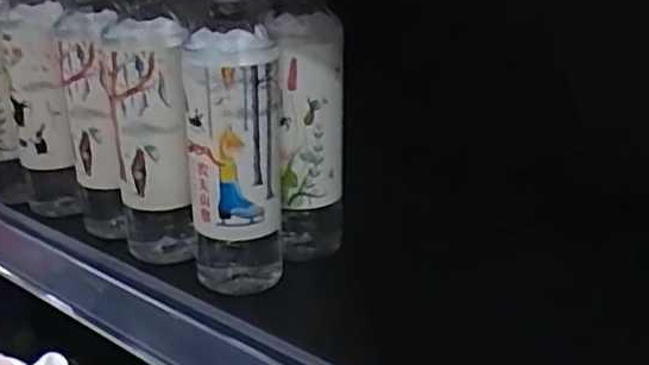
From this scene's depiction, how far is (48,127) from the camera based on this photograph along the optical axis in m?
0.561

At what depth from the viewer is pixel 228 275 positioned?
0.512 m

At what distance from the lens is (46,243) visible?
0.553 metres

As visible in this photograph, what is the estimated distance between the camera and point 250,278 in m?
0.510

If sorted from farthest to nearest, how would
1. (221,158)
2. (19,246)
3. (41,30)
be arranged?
(19,246), (41,30), (221,158)

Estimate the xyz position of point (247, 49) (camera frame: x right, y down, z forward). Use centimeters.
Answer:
(-4.8, -8.2, 45.0)

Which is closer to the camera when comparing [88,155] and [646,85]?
[646,85]

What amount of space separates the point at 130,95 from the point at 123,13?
0.058m

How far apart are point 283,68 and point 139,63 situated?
94mm

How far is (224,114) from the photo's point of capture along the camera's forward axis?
0.446 m

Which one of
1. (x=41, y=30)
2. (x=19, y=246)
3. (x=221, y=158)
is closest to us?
(x=221, y=158)

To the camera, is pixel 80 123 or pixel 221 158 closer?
pixel 221 158

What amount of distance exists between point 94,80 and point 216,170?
0.126 meters

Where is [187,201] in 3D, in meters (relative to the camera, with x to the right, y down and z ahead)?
(-0.099, 0.014, 0.512)

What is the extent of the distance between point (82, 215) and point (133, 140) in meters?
0.150

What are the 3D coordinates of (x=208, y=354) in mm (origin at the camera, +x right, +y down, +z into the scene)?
(-76, 112, 463)

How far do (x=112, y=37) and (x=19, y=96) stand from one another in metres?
0.116

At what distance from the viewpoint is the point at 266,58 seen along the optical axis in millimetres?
456

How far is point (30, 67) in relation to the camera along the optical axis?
53.8 centimetres

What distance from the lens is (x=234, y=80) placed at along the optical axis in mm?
438

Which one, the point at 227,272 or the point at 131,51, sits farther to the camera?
the point at 227,272

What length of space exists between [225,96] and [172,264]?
0.525 feet

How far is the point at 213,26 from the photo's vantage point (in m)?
0.452
